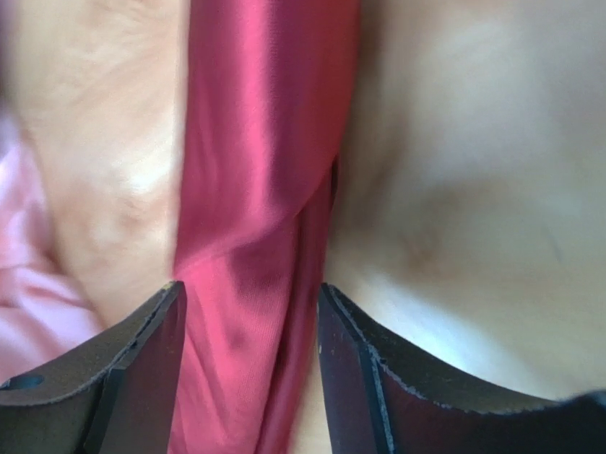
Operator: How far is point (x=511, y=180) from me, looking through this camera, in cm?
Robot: 12.2 cm
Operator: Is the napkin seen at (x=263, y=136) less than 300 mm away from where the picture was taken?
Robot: yes
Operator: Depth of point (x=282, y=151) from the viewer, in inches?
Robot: 5.6 in
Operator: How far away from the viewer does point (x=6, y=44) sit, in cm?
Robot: 35.7 cm
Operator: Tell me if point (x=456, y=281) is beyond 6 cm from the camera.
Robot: yes
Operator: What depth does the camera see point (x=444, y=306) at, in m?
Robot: 0.145 m
